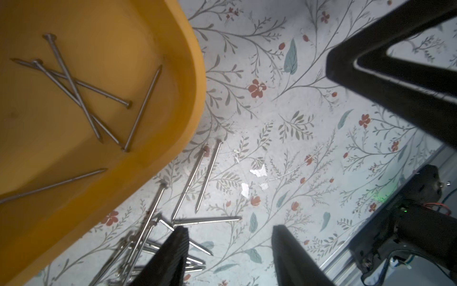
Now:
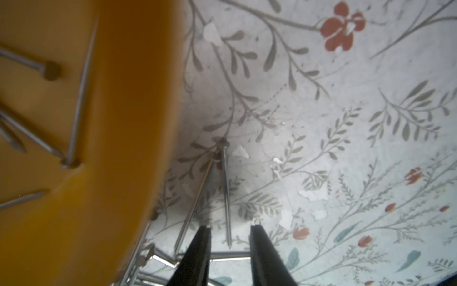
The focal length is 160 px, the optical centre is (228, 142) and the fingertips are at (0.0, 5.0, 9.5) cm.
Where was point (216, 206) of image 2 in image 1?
[203, 182]
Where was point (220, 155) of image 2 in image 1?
[206, 148]
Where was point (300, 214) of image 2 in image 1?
[253, 186]
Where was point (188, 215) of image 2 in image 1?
[185, 189]
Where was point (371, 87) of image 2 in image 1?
[275, 113]
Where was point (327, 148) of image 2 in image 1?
[260, 143]
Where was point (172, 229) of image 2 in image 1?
[174, 200]
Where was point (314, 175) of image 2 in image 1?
[256, 160]
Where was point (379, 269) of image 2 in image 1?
[309, 229]
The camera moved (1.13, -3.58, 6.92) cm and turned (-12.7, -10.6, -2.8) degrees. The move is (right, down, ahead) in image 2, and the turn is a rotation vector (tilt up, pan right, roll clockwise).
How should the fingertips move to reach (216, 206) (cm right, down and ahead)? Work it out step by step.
Match in image 1: (203, 182)
Lens distortion: small
Without the rotation = (203, 182) rotated by (12.7, 10.6, 2.8) degrees = (232, 145)
Shift in y = 145 - 206 = -61 px
Pixels from centre = 145 - 142 = 3 px
Depth = (focal length · move down - pixels from centre · move ahead) / shift = (160 · (-3.58) - 3 · 6.92) / (-61) = (-572.8 - 20.76) / (-61) = -593.56 / (-61) = 9.7 cm
Right of the camera ≈ -0.7 cm
Down from the camera ≈ 3.6 cm
Offset = (right, down, depth) - fingertips = (-0.7, 3.6, 9.7) - (0.0, 5.0, 9.5) = (-0.7, -1.4, 0.2) cm
Between the fingers? maybe
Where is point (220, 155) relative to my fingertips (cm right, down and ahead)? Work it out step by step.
Match in image 1: (206, 148)
Lens distortion: small
Without the rotation = (206, 148) rotated by (12.7, 10.6, 2.8) degrees = (236, 112)
Shift in y = 112 - 155 = -43 px
Pixels from centre = 112 - 142 = -30 px
Depth = (focal length · move down - pixels from centre · move ahead) / shift = (160 · (-3.58) - (-30) · 6.92) / (-43) = (-572.8 - (-207.6)) / (-43) = -365.2 / (-43) = 8.5 cm
Right of the camera = (x - centre x) · depth / focal length = (220 - 228) · 8.5 / 160 = -0.4 cm
Down from the camera = (y - centre y) · depth / focal length = (155 - 142) · 8.5 / 160 = 0.7 cm
Offset = (right, down, depth) - fingertips = (-0.4, 0.7, 8.5) - (0.0, 5.0, 9.5) = (-0.4, -4.3, -1.0) cm
Between the fingers? no
